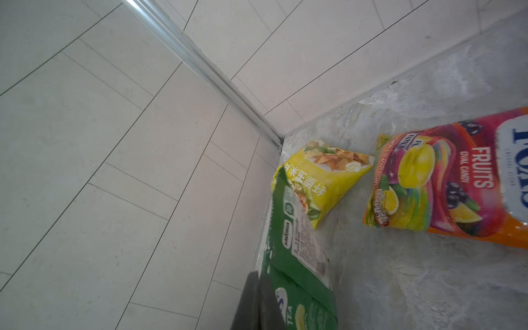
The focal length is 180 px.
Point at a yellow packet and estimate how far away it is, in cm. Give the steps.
Position in the image: (323, 170)
Edge pixels: (299, 150), (345, 193)
Apparent size = √((345 - 299)² + (193 - 150)²) = 63 px
Real size ≈ 10.3 cm
Distance = focal length · real size / apparent size = 180 · 10.3 / 63 = 29.4 cm
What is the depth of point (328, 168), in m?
0.269
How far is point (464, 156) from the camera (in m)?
0.165
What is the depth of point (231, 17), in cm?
36.1
